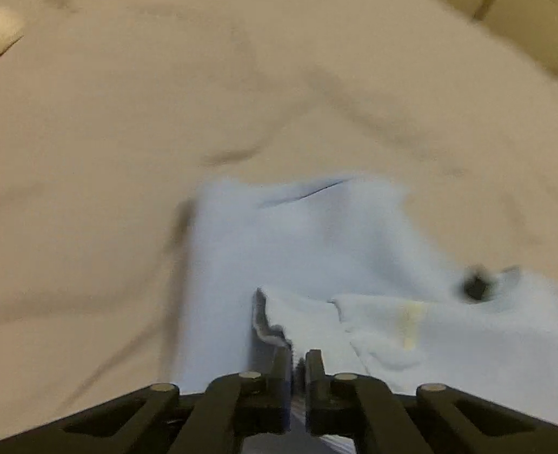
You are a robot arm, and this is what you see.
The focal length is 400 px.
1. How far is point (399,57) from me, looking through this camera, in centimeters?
50.4
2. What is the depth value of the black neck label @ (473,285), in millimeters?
302
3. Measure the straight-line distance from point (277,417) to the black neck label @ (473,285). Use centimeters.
26.4
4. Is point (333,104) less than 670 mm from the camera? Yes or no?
Yes
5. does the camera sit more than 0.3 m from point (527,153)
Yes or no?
Yes
